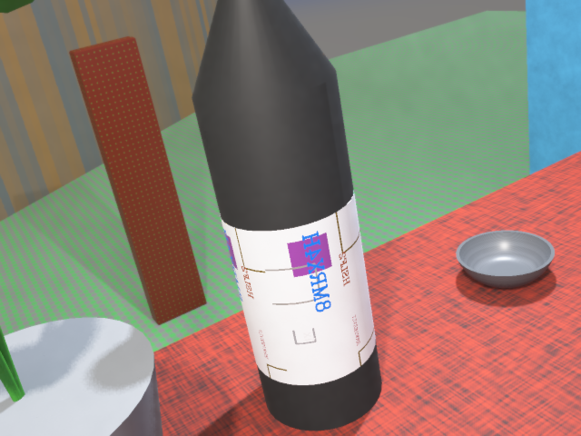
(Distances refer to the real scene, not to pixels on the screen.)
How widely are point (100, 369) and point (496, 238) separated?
39.7cm

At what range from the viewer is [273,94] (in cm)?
34.9

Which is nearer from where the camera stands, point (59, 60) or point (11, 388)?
point (11, 388)

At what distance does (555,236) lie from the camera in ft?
2.05

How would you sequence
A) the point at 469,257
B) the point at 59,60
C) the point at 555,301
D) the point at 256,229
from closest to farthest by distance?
the point at 256,229
the point at 555,301
the point at 469,257
the point at 59,60

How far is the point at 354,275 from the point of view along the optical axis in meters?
0.41

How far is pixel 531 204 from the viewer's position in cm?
69.4

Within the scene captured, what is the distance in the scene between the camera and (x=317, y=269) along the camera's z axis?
15.52 inches

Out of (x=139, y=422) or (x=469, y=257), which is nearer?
(x=139, y=422)

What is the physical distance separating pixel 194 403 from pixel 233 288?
1747mm

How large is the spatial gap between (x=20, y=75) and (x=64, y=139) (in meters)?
0.42

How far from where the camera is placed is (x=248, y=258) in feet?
1.31

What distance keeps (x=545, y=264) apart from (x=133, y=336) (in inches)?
13.69

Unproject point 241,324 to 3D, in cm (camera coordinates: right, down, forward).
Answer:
(-4.4, 9.6, 58.2)

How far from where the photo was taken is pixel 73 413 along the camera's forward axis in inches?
12.11

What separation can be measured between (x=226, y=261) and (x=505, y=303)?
193.7cm

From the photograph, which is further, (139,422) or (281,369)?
(281,369)

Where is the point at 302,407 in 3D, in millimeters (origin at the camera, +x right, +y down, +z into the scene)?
(8, 128, 438)

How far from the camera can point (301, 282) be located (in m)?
0.40

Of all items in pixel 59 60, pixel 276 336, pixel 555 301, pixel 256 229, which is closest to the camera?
pixel 256 229

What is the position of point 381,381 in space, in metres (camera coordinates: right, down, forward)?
(0.067, 0.120, 0.477)

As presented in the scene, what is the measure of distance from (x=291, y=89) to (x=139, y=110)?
159.7 cm

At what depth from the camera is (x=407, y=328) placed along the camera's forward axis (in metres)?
0.53
